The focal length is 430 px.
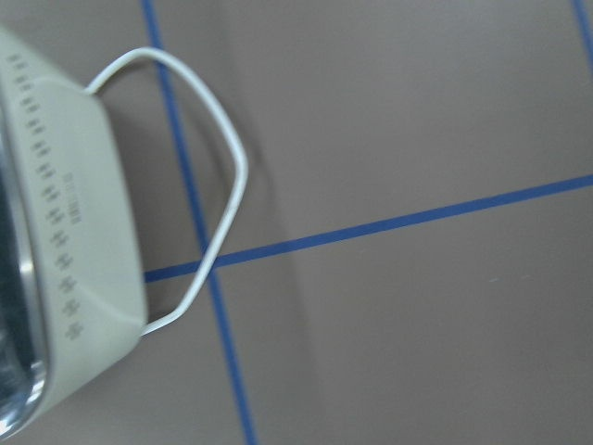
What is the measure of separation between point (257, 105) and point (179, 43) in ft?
0.297

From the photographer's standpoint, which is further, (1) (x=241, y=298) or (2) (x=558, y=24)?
(2) (x=558, y=24)

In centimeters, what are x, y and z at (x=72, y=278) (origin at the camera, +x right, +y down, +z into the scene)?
(-14.8, 3.6, 28.4)

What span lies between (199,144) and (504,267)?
0.995 feet

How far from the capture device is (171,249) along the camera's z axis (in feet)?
1.256

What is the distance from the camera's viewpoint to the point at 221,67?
393 mm

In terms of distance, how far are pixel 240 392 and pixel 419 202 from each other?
236 millimetres

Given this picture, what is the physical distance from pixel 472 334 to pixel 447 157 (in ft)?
0.541

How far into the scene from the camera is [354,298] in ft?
1.280

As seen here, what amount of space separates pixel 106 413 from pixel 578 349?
0.433 metres

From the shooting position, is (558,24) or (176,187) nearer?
(176,187)

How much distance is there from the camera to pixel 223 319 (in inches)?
15.08

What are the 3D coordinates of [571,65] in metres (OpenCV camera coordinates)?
(0.268, -0.155, 0.417)

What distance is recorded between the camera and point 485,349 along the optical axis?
0.395m

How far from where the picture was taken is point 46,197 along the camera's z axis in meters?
0.276

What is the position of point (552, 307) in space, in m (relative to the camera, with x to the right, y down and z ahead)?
(0.240, 0.078, 0.401)

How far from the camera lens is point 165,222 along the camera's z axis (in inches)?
15.11

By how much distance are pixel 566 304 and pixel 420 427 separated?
17.9 centimetres

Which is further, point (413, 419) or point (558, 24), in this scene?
point (558, 24)

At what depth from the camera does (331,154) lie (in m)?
0.395

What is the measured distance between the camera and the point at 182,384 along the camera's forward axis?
0.378 metres
